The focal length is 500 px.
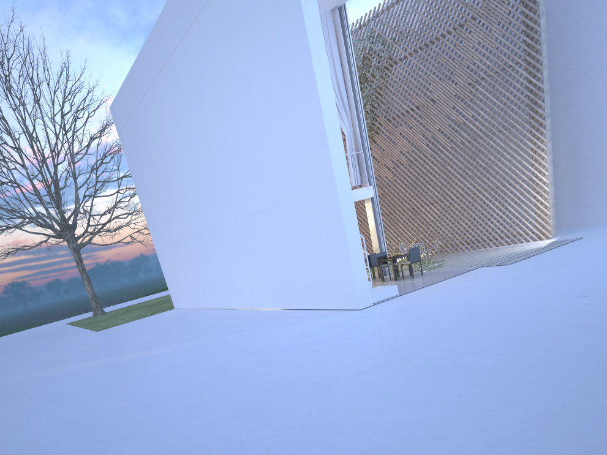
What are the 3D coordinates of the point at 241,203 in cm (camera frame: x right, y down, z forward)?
(-93, -32, 817)

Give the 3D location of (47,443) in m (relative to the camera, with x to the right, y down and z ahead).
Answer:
(-1.95, 1.54, 3.52)

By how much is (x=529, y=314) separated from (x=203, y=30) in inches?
231

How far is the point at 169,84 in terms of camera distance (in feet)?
30.9

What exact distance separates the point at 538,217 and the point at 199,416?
6959mm

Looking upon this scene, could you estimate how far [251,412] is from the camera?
124 inches

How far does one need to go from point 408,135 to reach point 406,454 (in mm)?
8671

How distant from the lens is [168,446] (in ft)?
9.36

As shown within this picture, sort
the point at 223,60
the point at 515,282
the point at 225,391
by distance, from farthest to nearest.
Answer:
the point at 223,60 → the point at 515,282 → the point at 225,391

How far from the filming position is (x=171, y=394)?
13.6 ft

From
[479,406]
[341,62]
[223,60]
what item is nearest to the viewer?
[479,406]

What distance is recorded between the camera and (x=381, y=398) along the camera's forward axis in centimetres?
287

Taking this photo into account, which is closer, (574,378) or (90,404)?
(574,378)

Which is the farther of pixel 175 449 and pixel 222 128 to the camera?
pixel 222 128

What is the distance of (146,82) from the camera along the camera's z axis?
404 inches

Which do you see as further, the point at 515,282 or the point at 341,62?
the point at 341,62

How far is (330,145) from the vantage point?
6.09m

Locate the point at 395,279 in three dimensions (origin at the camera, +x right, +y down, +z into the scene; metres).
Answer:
(1.37, 0.74, 7.83)

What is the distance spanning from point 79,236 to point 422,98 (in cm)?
1210

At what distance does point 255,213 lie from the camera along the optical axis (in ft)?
25.8

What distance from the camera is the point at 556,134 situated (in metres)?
9.29

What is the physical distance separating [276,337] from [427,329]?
1933 mm

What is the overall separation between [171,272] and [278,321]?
597 centimetres
